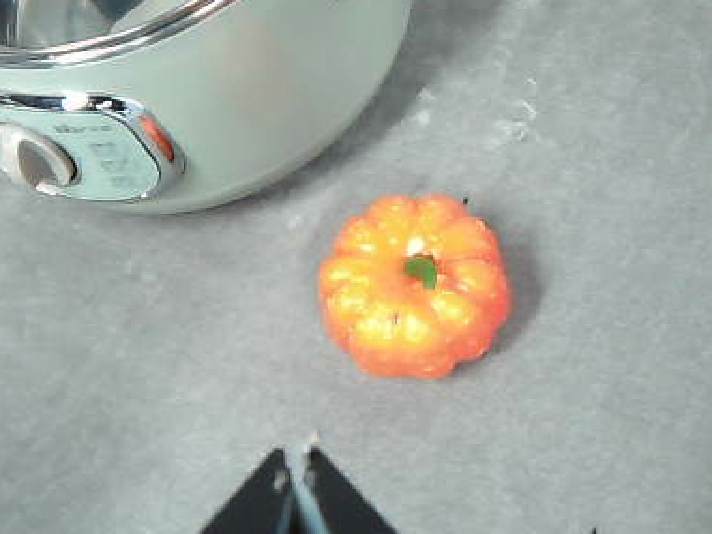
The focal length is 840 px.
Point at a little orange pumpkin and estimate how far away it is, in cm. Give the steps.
Location: (413, 276)
Edge pixels: (319, 286), (508, 286)
Span in the image = 508 − 319 = 189 px
Physical span ≈ 7.9 cm
Distance = focal length × physical span / span in the image = 840 × 7.9 / 189 = 35.1 cm
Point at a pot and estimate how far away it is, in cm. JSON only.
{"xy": [154, 32], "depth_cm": 32.3}
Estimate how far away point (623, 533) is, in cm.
33.8
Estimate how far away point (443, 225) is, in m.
0.355
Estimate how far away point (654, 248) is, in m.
0.382
